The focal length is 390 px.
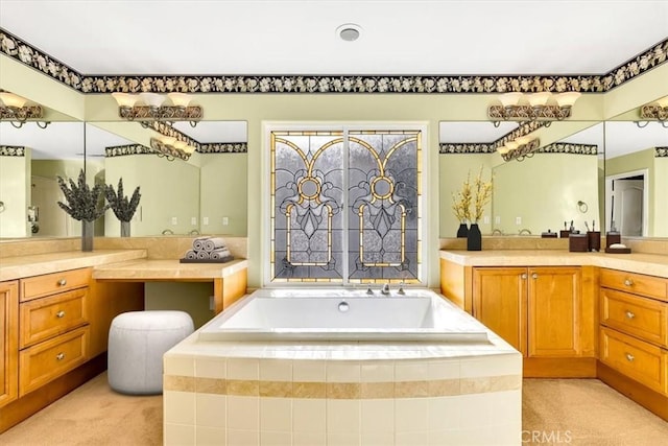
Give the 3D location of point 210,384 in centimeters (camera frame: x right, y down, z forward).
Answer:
(-50, 65, 156)

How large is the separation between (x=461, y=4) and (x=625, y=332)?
2.17 meters

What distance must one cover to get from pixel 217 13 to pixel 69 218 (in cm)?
191

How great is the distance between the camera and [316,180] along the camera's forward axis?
3.14m

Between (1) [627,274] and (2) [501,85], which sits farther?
(2) [501,85]

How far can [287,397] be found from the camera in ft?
5.03

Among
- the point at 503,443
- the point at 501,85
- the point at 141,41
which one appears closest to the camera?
the point at 503,443

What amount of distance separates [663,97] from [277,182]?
2.82 metres

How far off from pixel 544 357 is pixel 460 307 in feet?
2.17

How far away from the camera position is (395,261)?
10.4 feet

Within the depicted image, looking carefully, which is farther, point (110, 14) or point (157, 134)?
point (157, 134)

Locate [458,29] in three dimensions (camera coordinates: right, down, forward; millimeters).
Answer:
(772, -1195, 2400)

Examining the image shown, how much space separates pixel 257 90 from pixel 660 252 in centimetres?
320

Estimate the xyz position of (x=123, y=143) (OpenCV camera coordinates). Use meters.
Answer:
(-1.70, -0.64, 3.14)

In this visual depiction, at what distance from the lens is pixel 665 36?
97.3 inches

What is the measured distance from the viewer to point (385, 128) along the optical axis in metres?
3.12

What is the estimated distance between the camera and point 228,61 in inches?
112

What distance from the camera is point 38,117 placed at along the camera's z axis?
2707 millimetres

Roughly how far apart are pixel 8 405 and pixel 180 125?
2.12 metres

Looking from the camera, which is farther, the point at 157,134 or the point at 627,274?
the point at 157,134

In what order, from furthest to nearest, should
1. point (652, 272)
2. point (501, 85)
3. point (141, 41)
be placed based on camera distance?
point (501, 85), point (141, 41), point (652, 272)

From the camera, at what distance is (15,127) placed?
257cm

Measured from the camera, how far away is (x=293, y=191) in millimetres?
3139
